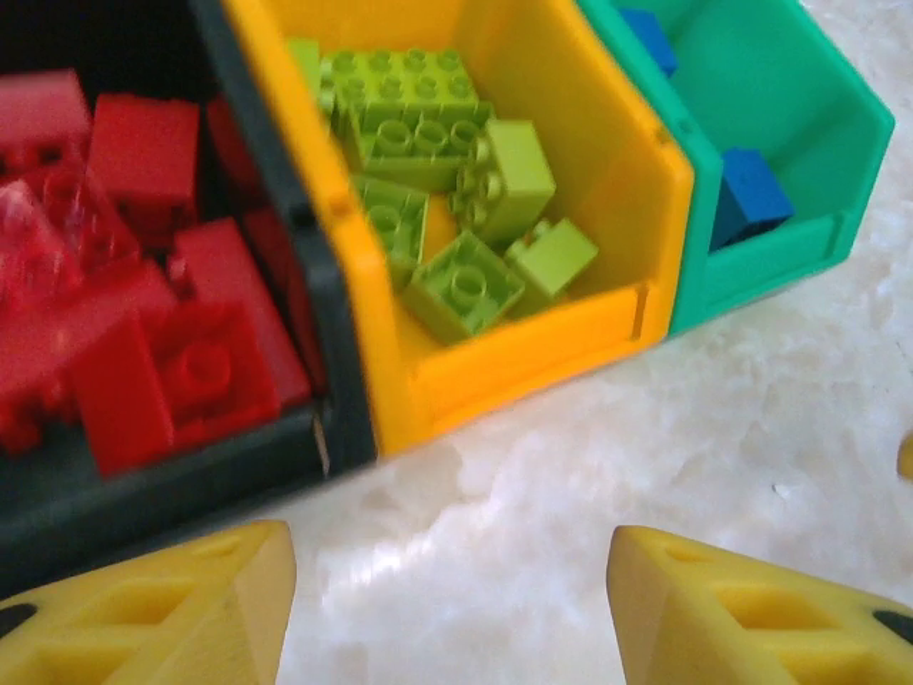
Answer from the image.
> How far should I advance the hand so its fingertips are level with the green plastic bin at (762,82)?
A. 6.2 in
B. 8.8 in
B
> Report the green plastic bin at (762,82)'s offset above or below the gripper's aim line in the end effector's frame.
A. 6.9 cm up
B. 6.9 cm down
A
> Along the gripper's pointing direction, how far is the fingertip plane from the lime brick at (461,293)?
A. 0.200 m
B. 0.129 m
B
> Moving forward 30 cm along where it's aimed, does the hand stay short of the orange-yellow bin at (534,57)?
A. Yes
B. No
B
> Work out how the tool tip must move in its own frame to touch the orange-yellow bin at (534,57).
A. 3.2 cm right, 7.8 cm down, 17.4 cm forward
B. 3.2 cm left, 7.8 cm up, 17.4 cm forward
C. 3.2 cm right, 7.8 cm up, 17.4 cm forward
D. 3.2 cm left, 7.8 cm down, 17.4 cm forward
C
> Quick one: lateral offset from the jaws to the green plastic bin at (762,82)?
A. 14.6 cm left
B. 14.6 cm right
B
